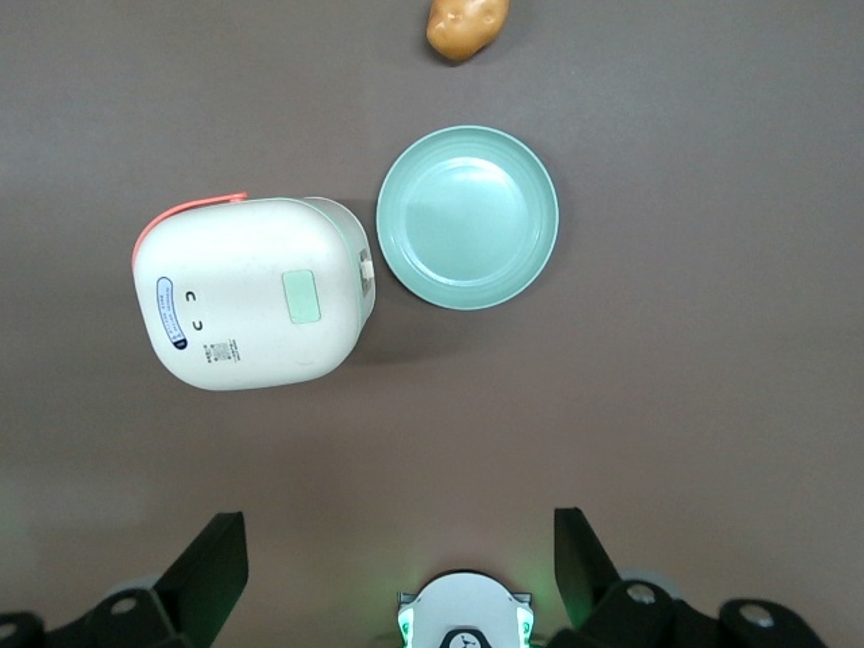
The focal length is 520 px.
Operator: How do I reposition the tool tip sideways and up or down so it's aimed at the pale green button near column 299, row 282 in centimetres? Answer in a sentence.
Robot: Shift 10.6 centimeters to the left and 5.2 centimeters up.
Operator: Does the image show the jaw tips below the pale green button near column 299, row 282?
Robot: Yes.
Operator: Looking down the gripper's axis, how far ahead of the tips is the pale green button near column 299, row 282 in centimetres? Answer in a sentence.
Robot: The pale green button near column 299, row 282 is 28.1 centimeters ahead.
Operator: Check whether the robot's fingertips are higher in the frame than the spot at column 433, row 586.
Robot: Yes.
